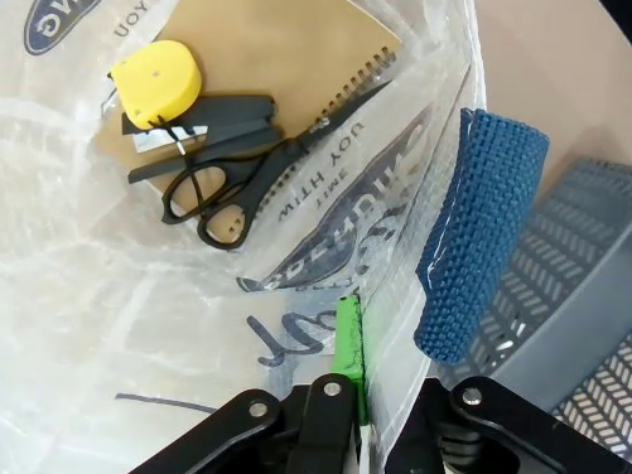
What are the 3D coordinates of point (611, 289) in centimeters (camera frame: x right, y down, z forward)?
(27.8, 5.0, 37.0)

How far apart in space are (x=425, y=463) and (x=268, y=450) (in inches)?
1.29

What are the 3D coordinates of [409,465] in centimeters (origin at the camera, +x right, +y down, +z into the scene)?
(1.8, 4.3, 7.8)

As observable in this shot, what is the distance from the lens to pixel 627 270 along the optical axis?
0.365 metres

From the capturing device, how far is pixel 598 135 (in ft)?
1.105

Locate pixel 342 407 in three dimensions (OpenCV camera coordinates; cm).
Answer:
(0.6, 3.6, 9.3)

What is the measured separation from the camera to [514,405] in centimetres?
8.9

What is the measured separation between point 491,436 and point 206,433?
0.058 m

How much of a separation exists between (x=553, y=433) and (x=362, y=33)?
0.138 meters

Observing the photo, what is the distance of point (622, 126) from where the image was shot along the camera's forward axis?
0.333m

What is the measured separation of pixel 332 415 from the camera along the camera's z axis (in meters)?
0.090

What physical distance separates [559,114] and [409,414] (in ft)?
1.092

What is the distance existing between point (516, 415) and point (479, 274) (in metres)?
0.032

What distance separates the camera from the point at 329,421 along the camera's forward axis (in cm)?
8.9

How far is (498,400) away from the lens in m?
0.091

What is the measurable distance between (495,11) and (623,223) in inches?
7.92

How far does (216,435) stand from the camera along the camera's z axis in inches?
3.37

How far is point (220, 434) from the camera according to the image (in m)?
0.086
